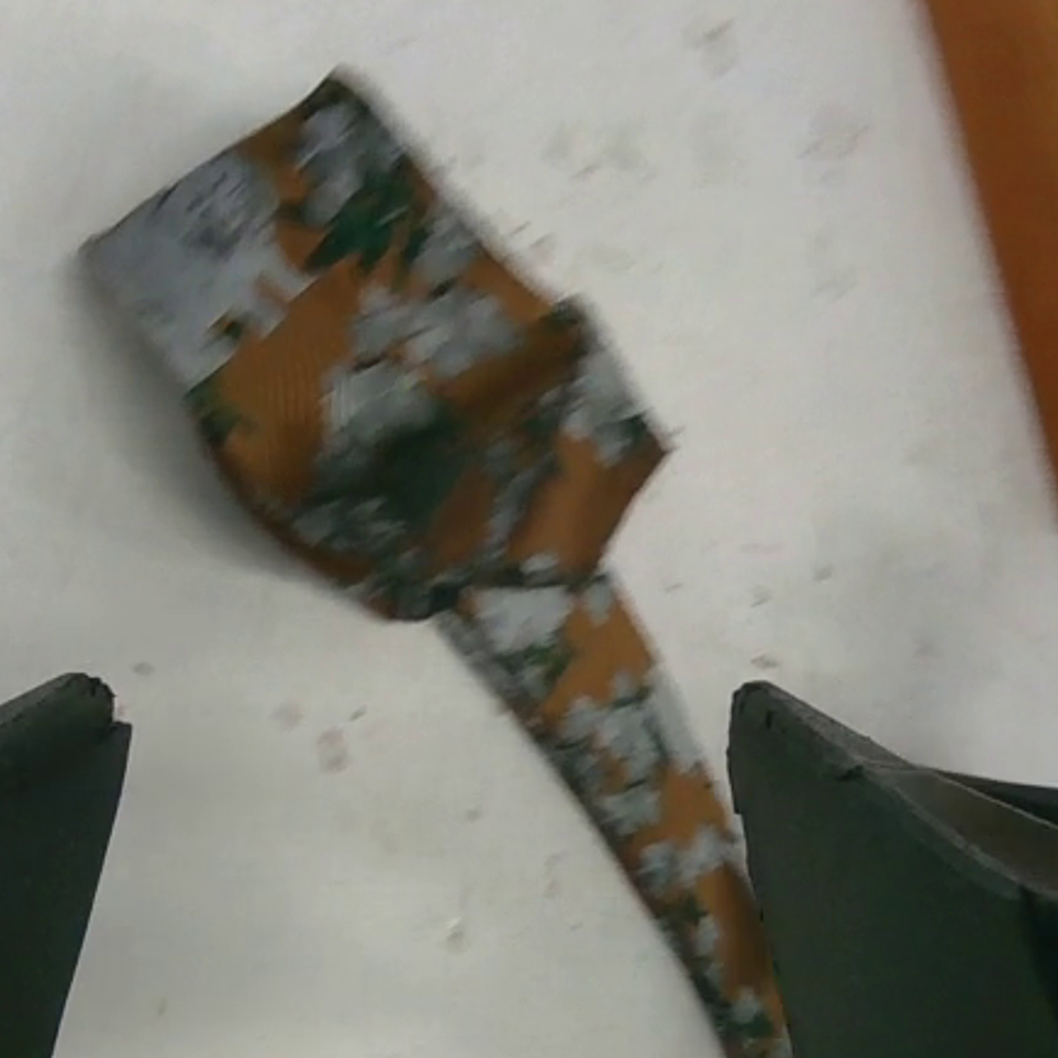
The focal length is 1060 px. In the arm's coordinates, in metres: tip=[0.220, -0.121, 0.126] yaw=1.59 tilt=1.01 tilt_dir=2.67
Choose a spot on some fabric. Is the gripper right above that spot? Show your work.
Fabric: pixel (413, 405)
Where the gripper would land: (131, 635)
Gap right in the picture ≈ 0.034 m
Gap up in the picture ≈ 0.048 m
Picture right, in the arm's axes = (cos(yaw), sin(yaw)) = (cos(1.59), sin(1.59)) = (-0.019, 1.000)
Picture up, in the arm's axes = (-sin(yaw), cos(yaw)) = (-1.000, -0.019)
Move = gap right * picture right + gap up * picture up = 0.034 * (-0.019, 1.000) + 0.048 * (-1.000, -0.019) = (-0.049, 0.033) m
Target = tip + move = (0.220, -0.121) + (-0.049, 0.033) = (0.171, -0.088) m
Distance to move = sqrt((-0.049)^2 + 0.033^2) = 0.059 m
Lined up (within 0.02 m)? 0.059 >= 0.02, so no
